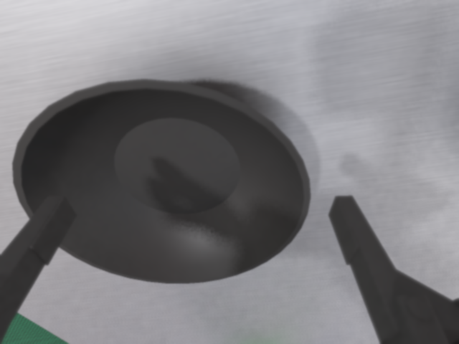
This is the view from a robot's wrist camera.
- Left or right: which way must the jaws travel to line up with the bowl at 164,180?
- Left.
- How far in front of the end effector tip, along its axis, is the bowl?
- Roughly 49 mm.
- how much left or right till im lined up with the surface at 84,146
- 57 mm to the left.
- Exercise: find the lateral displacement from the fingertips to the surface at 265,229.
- 30 mm to the right.
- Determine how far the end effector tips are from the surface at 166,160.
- Roughly 58 mm.
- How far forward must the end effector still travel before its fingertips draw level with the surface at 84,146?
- Roughly 39 mm.
